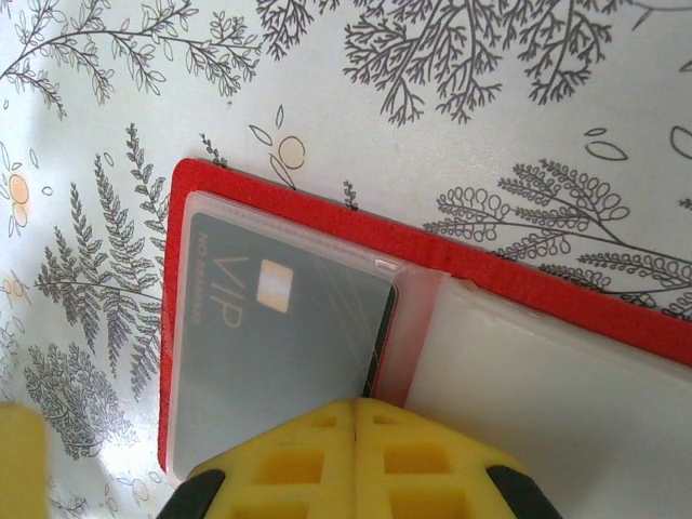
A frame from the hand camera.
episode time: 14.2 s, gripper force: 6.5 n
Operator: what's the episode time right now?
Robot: the episode time is 14.2 s.
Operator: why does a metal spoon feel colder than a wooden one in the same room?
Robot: metal conducts heat away from your hand faster than wood does.
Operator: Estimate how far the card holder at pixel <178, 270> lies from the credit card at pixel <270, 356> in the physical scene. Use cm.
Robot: 3.5cm
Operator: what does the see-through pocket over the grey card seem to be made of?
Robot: clear, flexible plastic
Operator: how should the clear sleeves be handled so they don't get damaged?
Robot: gently, without tugging or creasing them
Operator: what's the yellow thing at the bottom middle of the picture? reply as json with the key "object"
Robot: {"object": "gripper fingers"}
